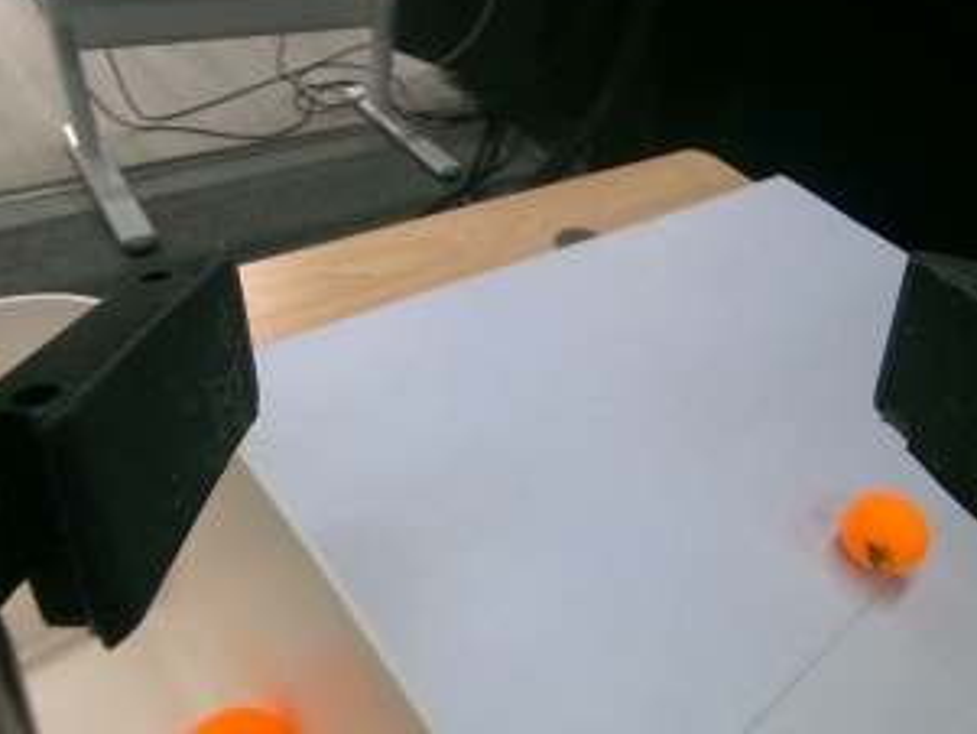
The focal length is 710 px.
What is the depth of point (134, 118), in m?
1.882
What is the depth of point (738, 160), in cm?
157.2
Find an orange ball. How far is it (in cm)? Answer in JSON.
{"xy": [884, 531], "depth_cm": 34.1}
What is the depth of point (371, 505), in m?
0.337
